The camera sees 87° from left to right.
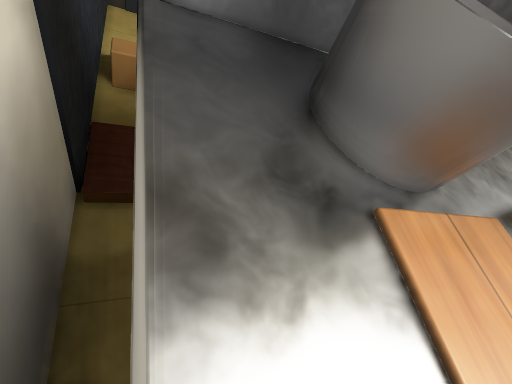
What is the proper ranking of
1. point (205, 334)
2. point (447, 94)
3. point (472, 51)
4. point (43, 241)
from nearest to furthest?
point (205, 334) < point (472, 51) < point (447, 94) < point (43, 241)

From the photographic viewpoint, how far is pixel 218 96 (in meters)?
0.33

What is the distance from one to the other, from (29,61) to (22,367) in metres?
0.65

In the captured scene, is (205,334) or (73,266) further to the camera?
(73,266)

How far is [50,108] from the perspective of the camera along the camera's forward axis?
2.359ft

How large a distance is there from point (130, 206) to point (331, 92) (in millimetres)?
1055

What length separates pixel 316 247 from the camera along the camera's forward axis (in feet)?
0.82

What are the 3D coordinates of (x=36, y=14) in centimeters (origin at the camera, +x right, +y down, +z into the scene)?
(-48.5, -39.2, 59.3)

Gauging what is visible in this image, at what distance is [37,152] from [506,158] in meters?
1.07

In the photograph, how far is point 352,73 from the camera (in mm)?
313

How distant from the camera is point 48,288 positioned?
752 mm

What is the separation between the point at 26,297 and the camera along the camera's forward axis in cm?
58.7

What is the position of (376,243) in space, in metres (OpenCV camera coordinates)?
(0.128, 0.055, 0.284)

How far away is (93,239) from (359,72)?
1.09 metres

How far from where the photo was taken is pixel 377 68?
28.6cm

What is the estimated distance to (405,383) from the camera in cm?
20.7

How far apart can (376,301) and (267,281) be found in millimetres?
107

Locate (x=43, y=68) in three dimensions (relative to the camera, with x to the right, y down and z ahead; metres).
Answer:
(-0.517, -0.301, 0.653)

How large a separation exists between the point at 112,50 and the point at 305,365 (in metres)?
1.65

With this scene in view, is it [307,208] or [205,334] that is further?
[307,208]

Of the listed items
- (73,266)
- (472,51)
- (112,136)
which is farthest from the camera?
(112,136)

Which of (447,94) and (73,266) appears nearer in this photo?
(447,94)

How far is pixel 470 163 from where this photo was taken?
0.32 m
